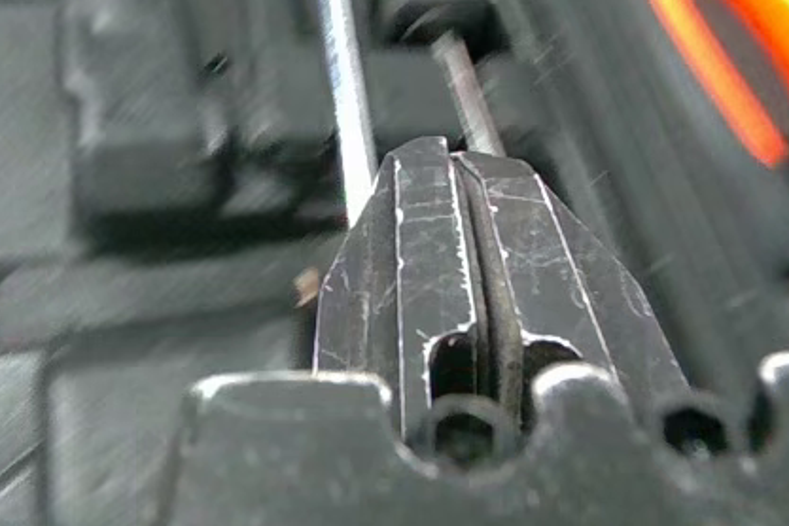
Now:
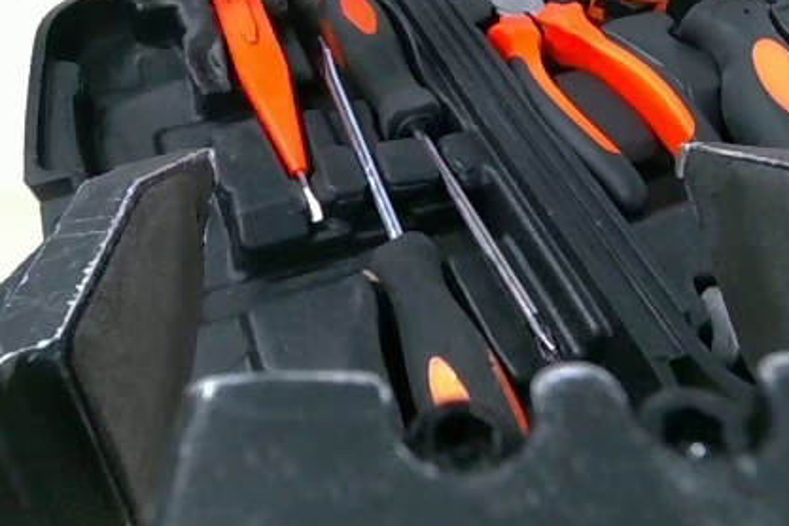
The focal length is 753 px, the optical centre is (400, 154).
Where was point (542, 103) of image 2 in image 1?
[650, 33]
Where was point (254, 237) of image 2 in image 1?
[110, 192]
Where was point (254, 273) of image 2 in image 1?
[106, 246]
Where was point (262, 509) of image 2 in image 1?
on the gripper
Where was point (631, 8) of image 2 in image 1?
out of view
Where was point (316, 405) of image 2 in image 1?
on the gripper
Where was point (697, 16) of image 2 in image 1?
out of view
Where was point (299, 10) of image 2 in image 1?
out of view
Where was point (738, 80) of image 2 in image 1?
out of view
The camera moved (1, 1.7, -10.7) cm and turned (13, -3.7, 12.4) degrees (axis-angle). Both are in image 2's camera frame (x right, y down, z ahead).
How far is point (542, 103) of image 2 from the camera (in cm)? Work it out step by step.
Same point in image 1: (650, 33)
Lens distortion: small
With the camera's turn undone = (650, 33) rotated by (-13, 3.7, -12.4) degrees = (686, 147)
Parallax in x = 686 - 542 = 144 px
Pixels from centre = 686 - 400 = 286 px
Depth = (focal length * move right - pixels from centre * move ahead) / parallax = (753 * 1 - 286 * (-10.7)) / 144 = (753 - (-3060.2)) / 144 = 3813.2 / 144 = 26.5 cm
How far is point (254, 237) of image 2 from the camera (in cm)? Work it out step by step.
Same point in image 1: (110, 192)
Lens distortion: small
With the camera's turn undone = (110, 192) rotated by (-13, 3.7, -12.4) degrees = (186, 423)
Parallax in y = 423 - 237 = 186 px
Pixels from centre = 423 - 154 = 269 px
Depth = (focal length * move down - pixels from centre * move ahead) / parallax = (753 * 1.7 - 269 * (-10.7)) / 186 = (1280.1 - (-2878.3)) / 186 = 4158.4 / 186 = 22.4 cm
